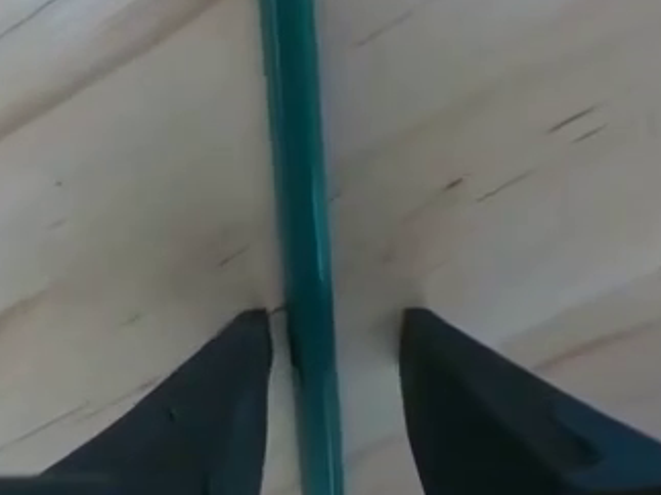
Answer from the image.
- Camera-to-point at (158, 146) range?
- Around 3.8 in.
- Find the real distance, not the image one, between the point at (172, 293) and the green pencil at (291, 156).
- Roughly 1.2 in.
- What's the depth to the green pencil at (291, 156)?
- 3.7 in from the camera.
